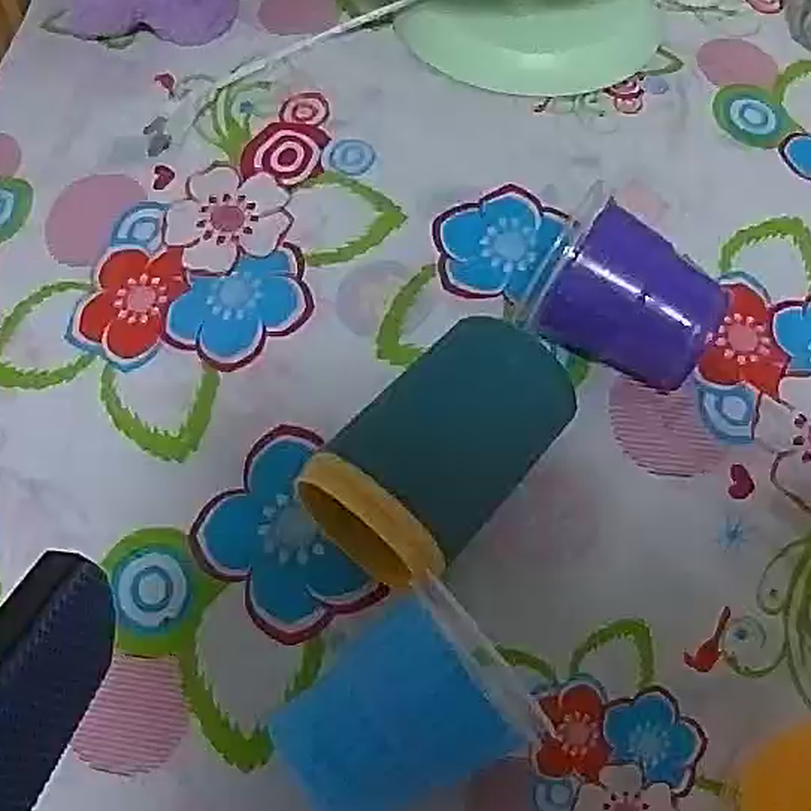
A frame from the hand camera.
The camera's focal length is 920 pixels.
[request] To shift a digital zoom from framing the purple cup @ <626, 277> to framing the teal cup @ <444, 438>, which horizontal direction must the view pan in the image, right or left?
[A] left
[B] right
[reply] A
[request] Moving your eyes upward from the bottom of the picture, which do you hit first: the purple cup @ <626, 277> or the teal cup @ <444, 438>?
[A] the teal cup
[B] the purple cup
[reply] A
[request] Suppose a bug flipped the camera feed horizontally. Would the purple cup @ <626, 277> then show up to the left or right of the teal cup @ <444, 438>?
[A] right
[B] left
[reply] B
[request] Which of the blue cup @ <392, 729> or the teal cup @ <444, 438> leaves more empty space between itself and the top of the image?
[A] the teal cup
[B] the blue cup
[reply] B
